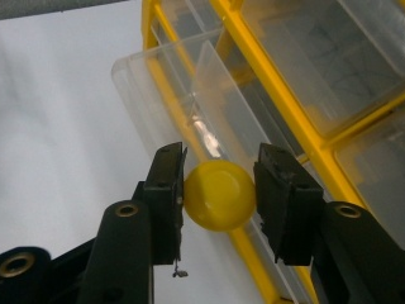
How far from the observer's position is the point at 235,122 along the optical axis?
0.226 metres

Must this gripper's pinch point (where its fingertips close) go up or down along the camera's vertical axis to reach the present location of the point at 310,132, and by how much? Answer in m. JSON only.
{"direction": "up", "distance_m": 0.021}

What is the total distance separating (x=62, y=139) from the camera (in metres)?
0.356

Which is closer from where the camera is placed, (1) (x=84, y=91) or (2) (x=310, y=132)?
(2) (x=310, y=132)

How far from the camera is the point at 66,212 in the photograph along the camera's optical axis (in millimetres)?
325

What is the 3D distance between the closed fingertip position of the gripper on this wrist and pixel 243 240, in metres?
0.248

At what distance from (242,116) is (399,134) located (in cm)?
10.3

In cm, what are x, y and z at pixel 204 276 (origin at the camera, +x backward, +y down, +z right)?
(-33.4, 15.2, 0.2)

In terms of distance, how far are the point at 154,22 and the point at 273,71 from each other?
205mm

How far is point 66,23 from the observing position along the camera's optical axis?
1.390ft

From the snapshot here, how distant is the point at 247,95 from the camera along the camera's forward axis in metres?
0.318

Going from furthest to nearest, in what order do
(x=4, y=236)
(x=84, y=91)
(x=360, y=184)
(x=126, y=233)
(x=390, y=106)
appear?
(x=84, y=91) → (x=4, y=236) → (x=360, y=184) → (x=390, y=106) → (x=126, y=233)

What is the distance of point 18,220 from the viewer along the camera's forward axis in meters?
0.309

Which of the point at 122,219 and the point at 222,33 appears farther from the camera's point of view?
the point at 222,33

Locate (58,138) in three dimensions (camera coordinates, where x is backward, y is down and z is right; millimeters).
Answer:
(-355, -18, -190)

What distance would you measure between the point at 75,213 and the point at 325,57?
30.8cm

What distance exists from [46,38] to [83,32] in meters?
0.055

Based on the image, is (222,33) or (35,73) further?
(35,73)

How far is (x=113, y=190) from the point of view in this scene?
34.7 centimetres

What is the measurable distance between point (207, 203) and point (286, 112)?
0.129 meters

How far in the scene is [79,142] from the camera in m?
0.360

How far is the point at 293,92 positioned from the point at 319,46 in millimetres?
35

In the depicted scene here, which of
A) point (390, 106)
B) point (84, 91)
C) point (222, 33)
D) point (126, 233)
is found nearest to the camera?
point (126, 233)

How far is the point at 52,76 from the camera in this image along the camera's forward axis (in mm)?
386

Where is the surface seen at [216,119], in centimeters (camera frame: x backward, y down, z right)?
(-25.8, -3.0, 1.2)

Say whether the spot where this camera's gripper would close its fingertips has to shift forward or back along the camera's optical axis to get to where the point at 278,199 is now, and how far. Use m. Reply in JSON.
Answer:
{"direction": "back", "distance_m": 0.034}

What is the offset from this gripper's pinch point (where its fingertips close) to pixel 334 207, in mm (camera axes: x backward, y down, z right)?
(40, 6, 30)
